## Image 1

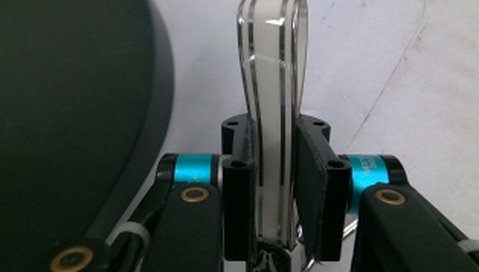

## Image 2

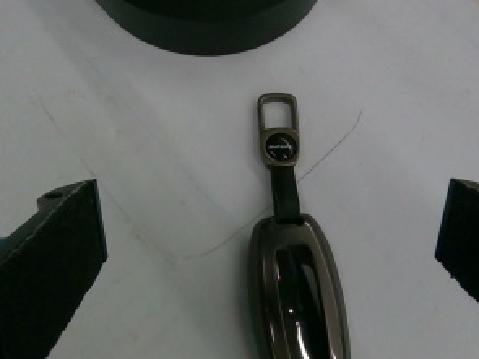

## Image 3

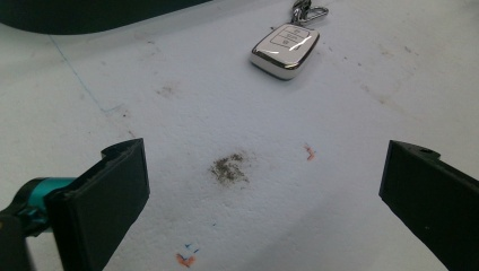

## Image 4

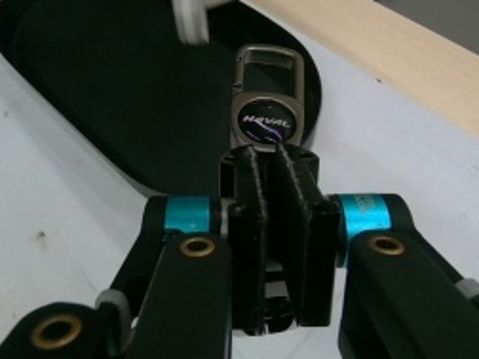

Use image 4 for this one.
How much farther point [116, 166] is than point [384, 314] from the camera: 216 millimeters.
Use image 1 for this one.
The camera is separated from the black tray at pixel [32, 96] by 140 millimeters.
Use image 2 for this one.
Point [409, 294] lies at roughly 173 millimeters from the camera.
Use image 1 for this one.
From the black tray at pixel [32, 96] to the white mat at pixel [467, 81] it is 182 millimeters.
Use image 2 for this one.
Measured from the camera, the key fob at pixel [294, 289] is 154 millimeters away.
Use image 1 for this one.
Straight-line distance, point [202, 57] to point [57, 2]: 69 millimeters.
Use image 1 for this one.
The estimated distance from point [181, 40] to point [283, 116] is 72 millimeters.
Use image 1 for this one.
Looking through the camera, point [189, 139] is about 138 millimeters away.
